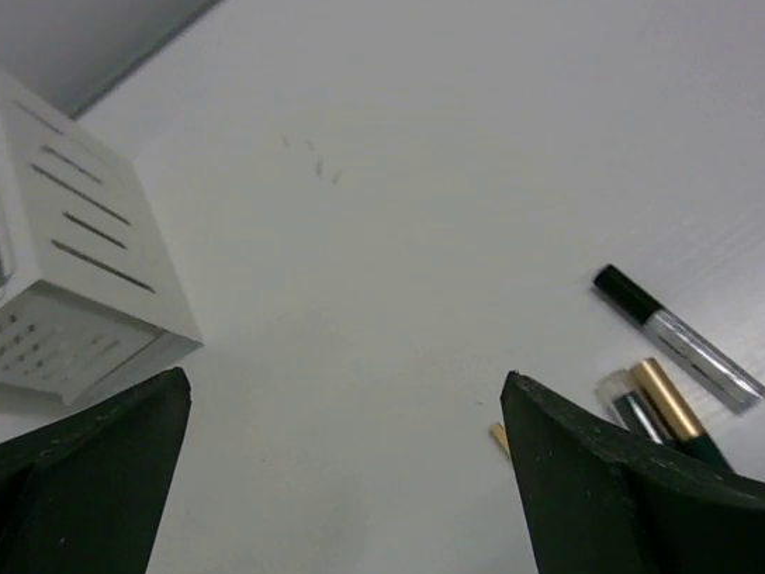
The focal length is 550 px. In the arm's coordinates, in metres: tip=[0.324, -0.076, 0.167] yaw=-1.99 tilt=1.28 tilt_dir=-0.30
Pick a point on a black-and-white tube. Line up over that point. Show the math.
Black-and-white tube: at (679, 338)
Where the gripper would land: (476, 454)
Offset right in the image ≈ 0.104 m
Offset up in the image ≈ 0.046 m
Image right, in the arm's axes = (cos(yaw), sin(yaw)) = (cos(-1.99), sin(-1.99)) = (-0.407, -0.913)
Image up, in the arm's axes = (-sin(yaw), cos(yaw)) = (0.913, -0.407)
Move = offset right × image right + offset up × image up = 0.104 × (-0.407, -0.913) + 0.046 × (0.913, -0.407) = (0.000, -0.114) m
Target = tip + move = (0.324, -0.076) + (0.000, -0.114) = (0.324, -0.190) m
Distance to move = √(0.000² + (-0.114)²) = 0.114 m
Lined up already (within 0.02 m)? 0.114 ≥ 0.02, so no
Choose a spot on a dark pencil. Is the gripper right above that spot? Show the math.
Dark pencil: at (667, 407)
Where the gripper would land: (476, 454)
Offset right in the image ≈ 0.091 m
Offset up in the image ≈ 0.014 m
Image right, in the arm's axes = (cos(yaw), sin(yaw)) = (cos(-1.99), sin(-1.99)) = (-0.407, -0.913)
Image up, in the arm's axes = (-sin(yaw), cos(yaw)) = (0.913, -0.407)
Move = offset right × image right + offset up × image up = 0.091 × (-0.407, -0.913) + 0.014 × (0.913, -0.407) = (-0.024, -0.089) m
Target = tip + move = (0.324, -0.076) + (-0.024, -0.089) = (0.300, -0.165) m
Distance to move = √((-0.024)² + (-0.089)²) = 0.092 m
Lined up (within 0.02 m)? 0.092 ≥ 0.02, so no
